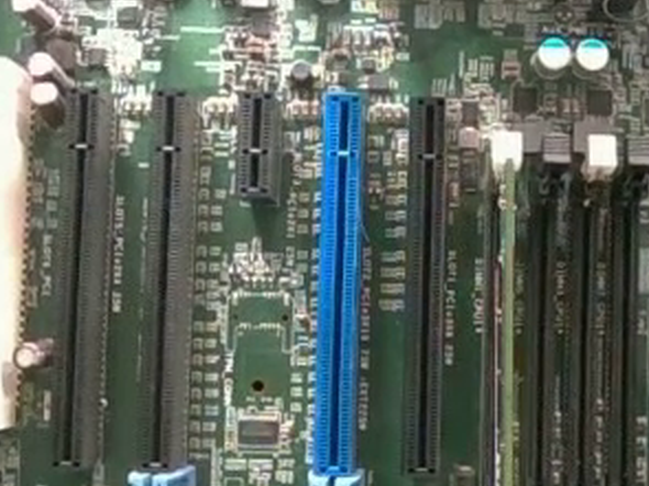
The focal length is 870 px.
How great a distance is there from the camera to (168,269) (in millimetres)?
216

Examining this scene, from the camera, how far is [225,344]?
0.217m

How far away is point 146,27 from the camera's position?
0.749 feet

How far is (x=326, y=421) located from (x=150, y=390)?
1.67 inches

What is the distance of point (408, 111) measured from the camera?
21.9 centimetres

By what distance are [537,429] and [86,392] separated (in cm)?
10.8

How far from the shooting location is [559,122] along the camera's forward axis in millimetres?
214

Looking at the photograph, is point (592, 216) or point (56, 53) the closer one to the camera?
point (592, 216)

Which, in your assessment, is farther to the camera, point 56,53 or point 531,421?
point 56,53

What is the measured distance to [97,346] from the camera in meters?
0.216

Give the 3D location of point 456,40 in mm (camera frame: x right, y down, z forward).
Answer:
(34, -51, 219)

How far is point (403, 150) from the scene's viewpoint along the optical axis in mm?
217

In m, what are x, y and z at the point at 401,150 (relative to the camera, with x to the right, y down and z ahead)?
(0.020, -0.023, 0.217)

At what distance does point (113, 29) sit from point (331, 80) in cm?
5.6

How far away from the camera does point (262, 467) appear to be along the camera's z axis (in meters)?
0.213

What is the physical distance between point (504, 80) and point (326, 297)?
71 millimetres

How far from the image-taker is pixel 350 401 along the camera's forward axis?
204 mm

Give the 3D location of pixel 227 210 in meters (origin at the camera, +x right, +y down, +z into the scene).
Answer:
(-0.023, -0.008, 0.221)

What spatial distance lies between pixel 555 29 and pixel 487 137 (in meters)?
0.033

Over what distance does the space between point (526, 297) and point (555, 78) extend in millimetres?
56
